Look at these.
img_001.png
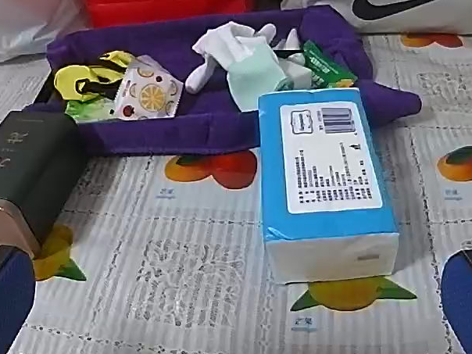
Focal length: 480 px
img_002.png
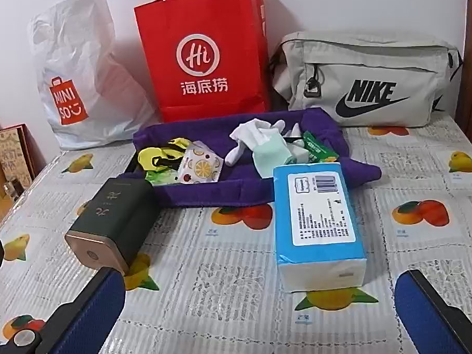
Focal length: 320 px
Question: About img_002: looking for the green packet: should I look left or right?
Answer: Right

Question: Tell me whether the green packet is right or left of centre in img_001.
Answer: Right

